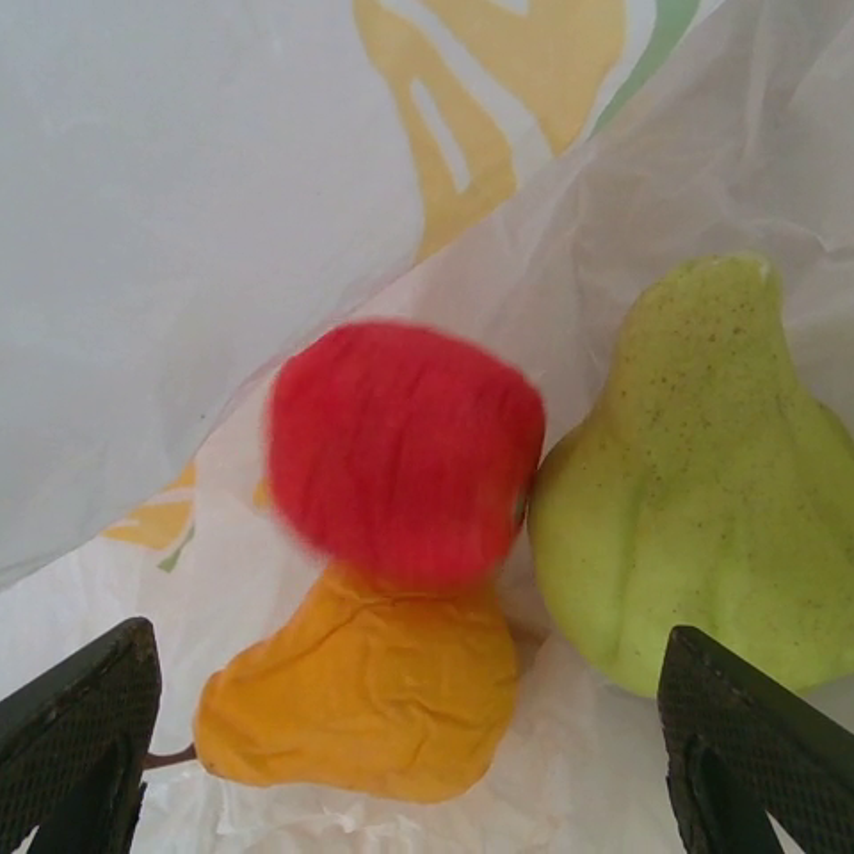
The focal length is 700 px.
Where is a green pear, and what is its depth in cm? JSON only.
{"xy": [721, 507], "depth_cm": 11.8}
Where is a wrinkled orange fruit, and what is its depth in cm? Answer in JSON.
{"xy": [365, 694], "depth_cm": 16.0}
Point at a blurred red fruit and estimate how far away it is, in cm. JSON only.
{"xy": [406, 454], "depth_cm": 13.7}
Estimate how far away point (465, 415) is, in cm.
13.8
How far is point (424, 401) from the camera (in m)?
0.139
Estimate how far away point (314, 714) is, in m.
0.164
